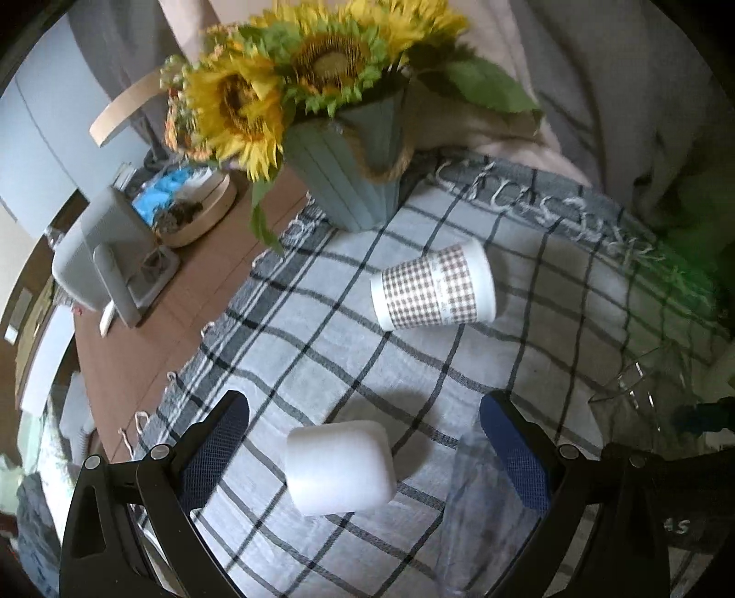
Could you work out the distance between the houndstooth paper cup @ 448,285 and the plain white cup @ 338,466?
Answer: roughly 14.6 centimetres
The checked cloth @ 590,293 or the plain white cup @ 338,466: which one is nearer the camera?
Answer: the plain white cup
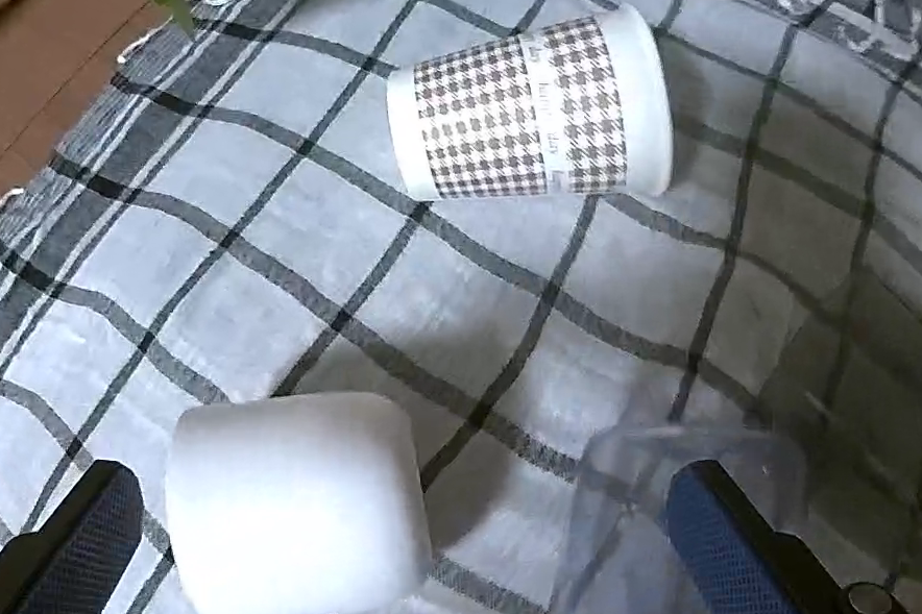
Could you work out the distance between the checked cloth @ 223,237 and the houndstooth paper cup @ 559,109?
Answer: roughly 14.3 centimetres
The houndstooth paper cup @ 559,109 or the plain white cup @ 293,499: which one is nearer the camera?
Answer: the plain white cup
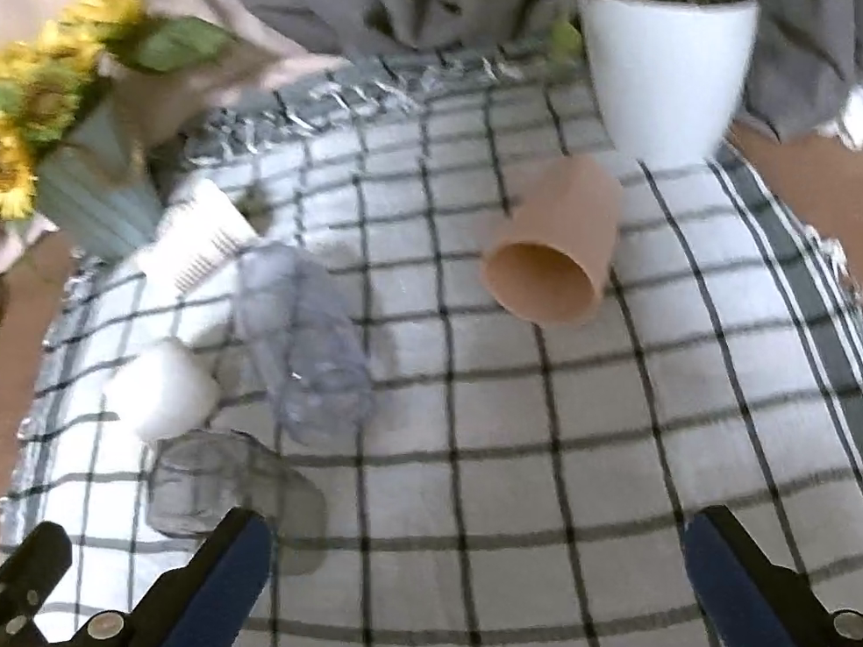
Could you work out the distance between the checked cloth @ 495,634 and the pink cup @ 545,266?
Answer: roughly 23.5 centimetres
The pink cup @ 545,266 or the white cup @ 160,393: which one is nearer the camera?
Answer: the white cup
